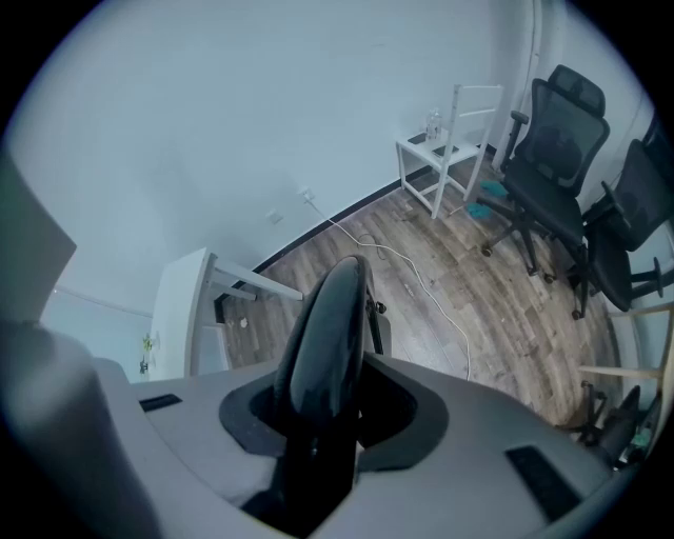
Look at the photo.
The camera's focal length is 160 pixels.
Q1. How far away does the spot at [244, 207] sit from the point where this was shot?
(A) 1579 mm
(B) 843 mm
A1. B

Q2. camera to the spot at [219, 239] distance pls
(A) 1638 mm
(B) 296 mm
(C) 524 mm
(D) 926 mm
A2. D

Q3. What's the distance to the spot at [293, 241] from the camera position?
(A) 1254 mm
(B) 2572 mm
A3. A

